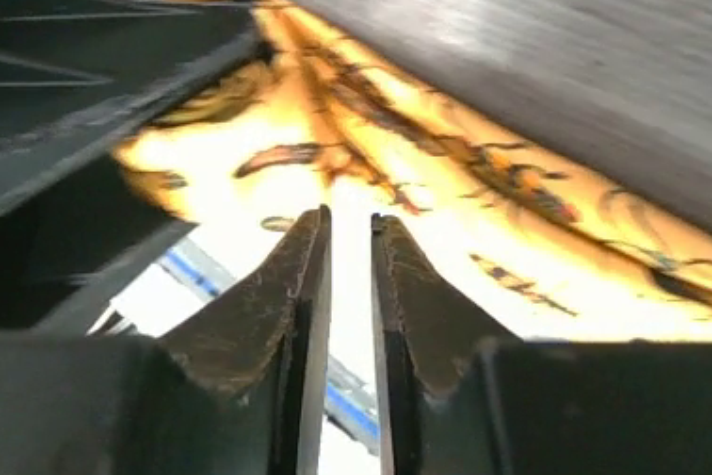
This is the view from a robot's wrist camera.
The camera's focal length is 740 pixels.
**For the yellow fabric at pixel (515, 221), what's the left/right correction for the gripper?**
32 millimeters to the right.

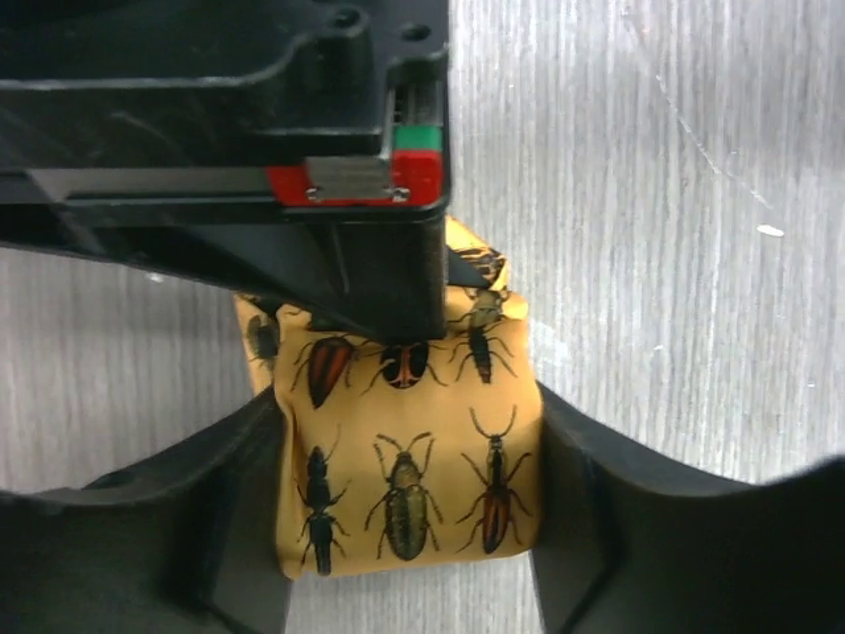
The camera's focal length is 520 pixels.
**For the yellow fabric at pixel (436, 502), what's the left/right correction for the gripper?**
6 millimeters to the right.

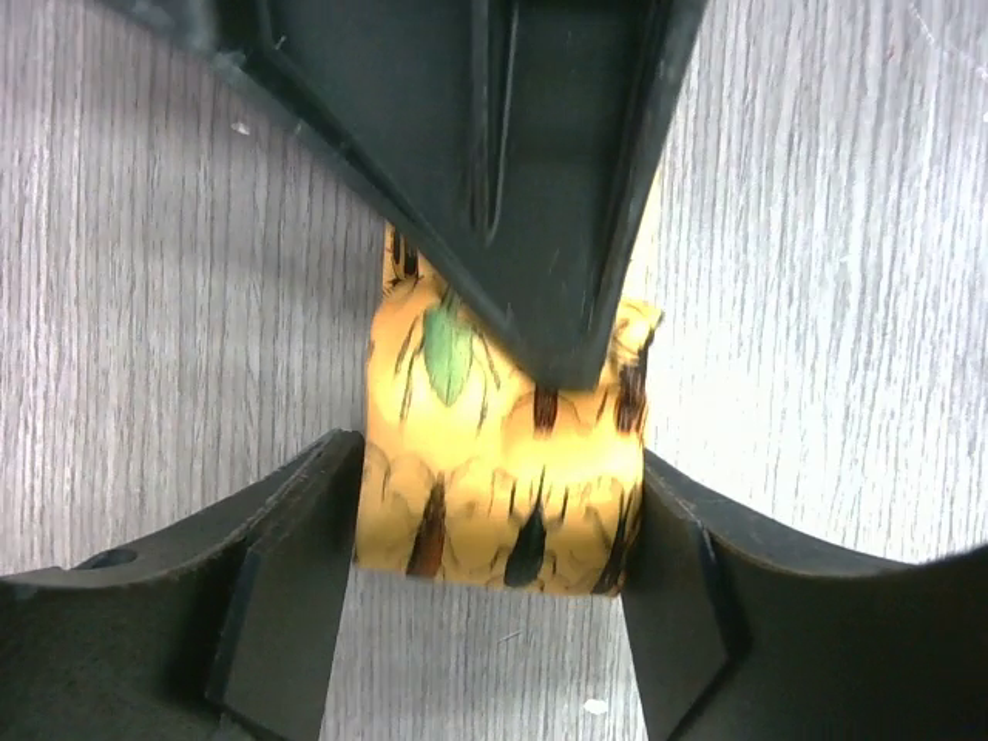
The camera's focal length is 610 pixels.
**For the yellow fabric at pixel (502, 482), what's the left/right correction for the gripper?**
4 millimeters to the right.

